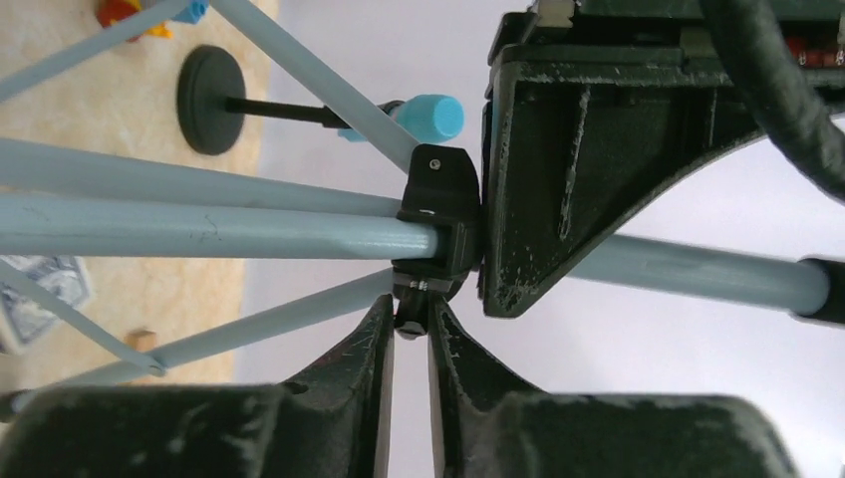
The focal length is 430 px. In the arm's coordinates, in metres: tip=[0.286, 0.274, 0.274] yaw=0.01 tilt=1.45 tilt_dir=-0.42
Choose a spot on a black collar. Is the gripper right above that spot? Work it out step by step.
Black collar: at (443, 213)
Spot straight below the gripper: (411, 301)
Gap right in the picture ≈ 0.026 m
Gap up in the picture ≈ 0.018 m
Picture right, in the arm's axes = (cos(yaw), sin(yaw)) = (cos(0.01), sin(0.01)) = (1.000, 0.010)
Picture up, in the arm's axes = (-sin(yaw), cos(yaw)) = (-0.010, 1.000)
Move = gap right × picture right + gap up × picture up = 0.026 × (1.000, 0.010) + 0.018 × (-0.010, 1.000) = (0.026, 0.018) m
Target = tip + move = (0.286, 0.274) + (0.026, 0.018) = (0.312, 0.292) m
Length of the move = √(0.026² + 0.018²) = 0.032 m
Lined up (within 0.02 m)? 0.032 ≥ 0.02, so no
